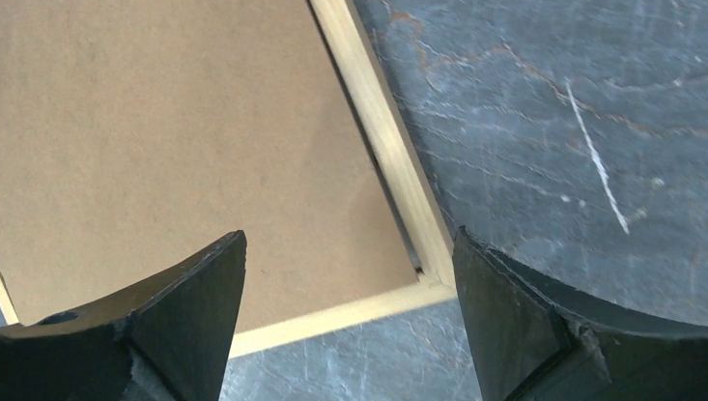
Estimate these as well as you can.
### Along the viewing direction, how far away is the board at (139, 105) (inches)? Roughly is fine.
10

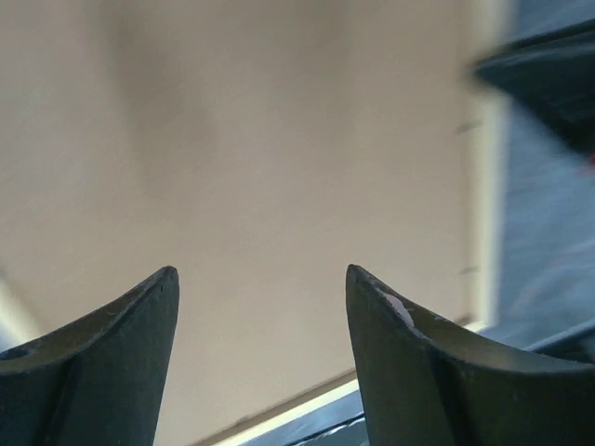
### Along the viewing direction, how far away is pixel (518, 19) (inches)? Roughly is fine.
10

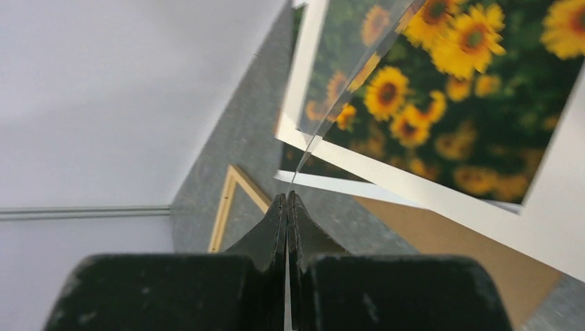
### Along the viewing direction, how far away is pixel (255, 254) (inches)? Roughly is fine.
3

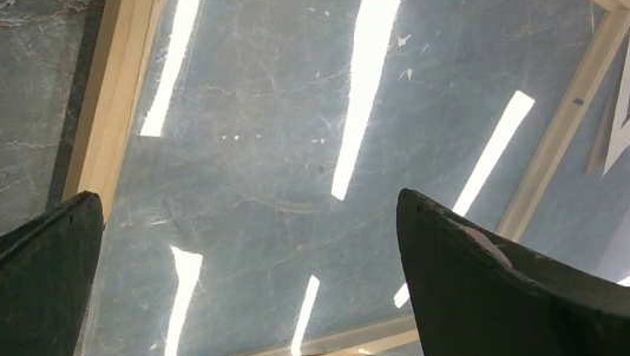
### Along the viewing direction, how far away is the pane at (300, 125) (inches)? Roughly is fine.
11

